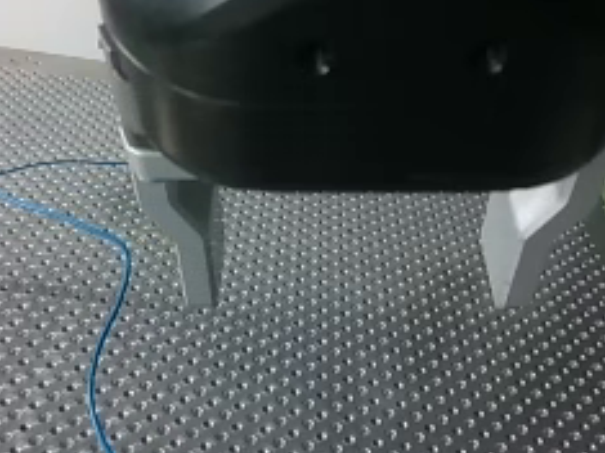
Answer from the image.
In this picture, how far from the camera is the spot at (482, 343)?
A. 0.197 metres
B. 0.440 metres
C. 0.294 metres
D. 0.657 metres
D
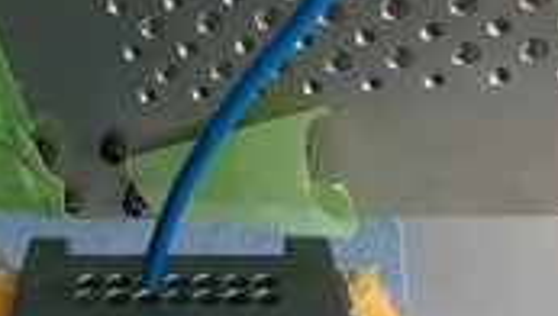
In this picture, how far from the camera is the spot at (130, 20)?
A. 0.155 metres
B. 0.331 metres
B
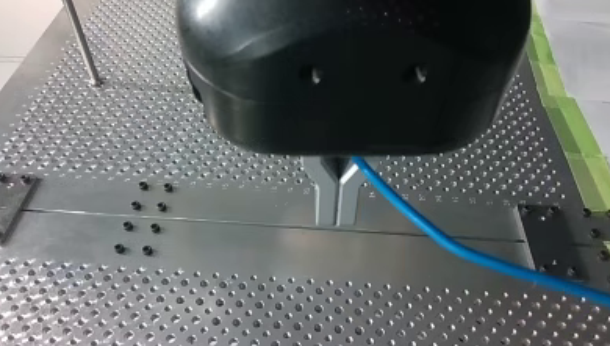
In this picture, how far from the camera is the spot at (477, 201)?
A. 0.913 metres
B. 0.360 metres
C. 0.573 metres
C
